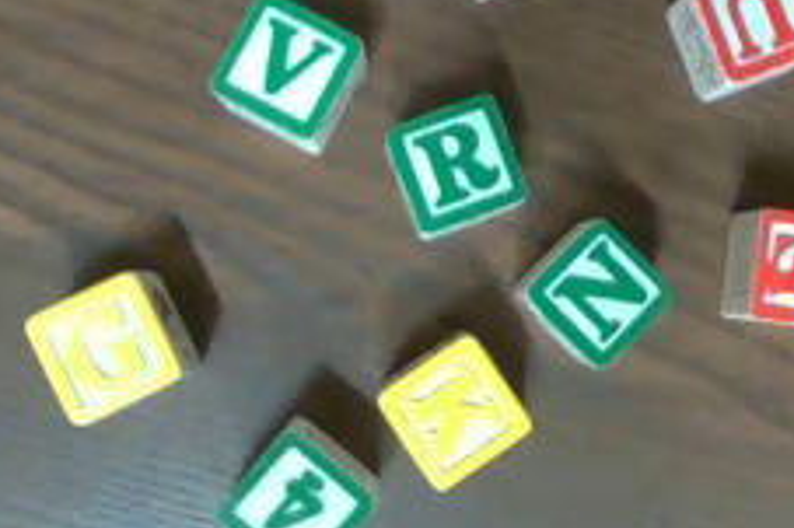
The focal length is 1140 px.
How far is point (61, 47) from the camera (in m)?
0.316
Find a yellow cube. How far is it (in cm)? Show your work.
Position in the image: (113, 344)
Edge pixels: (51, 376), (176, 313)
Apparent size = sqrt((176 - 51)^2 + (376 - 313)^2) = 140 px
Actual size ≈ 3.4 cm
Depth = focal length * actual size / apparent size = 1140 * 3.4 / 140 = 27.7 cm
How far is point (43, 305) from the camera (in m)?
0.312
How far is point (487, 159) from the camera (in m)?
0.297
